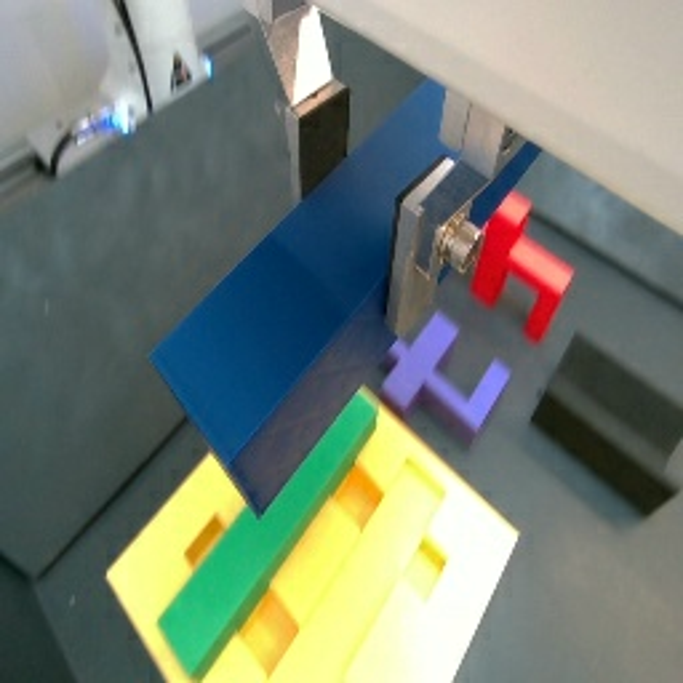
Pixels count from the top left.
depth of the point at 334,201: 15.6cm
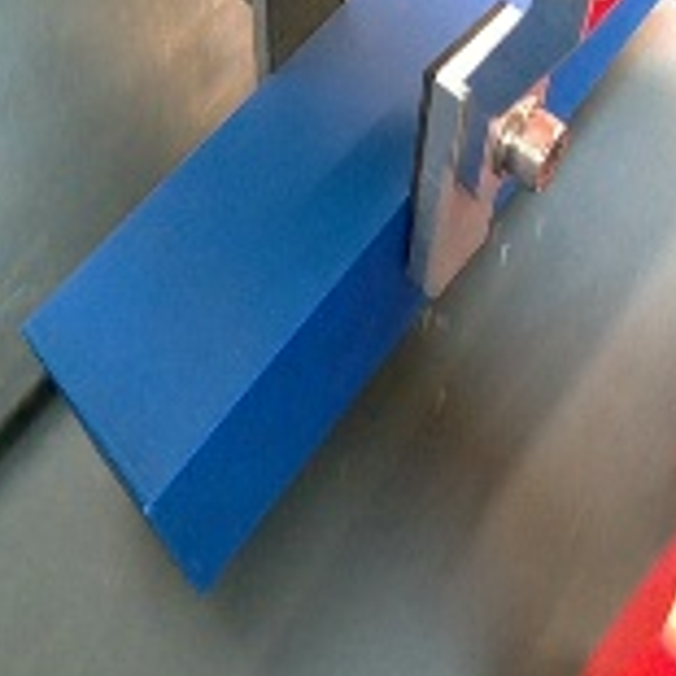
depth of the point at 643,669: 8.6cm
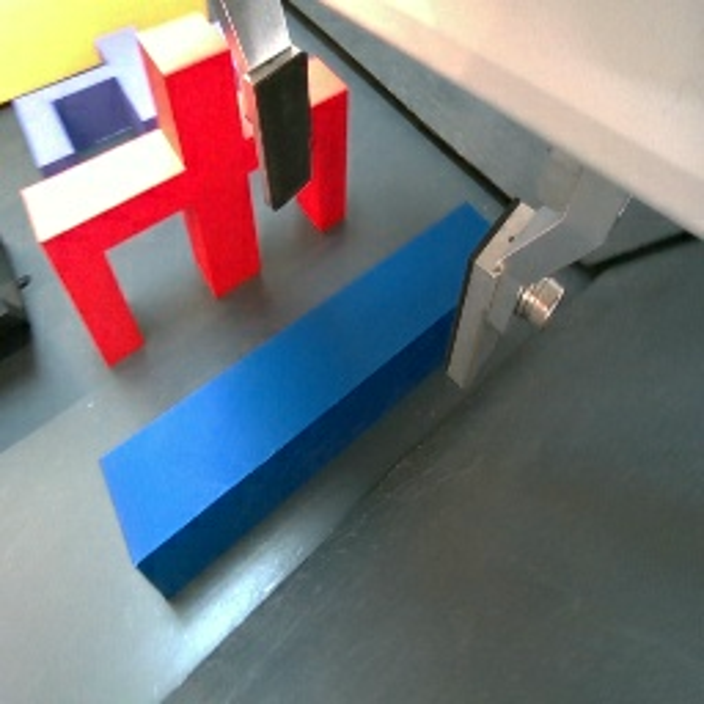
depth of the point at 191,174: 19.7cm
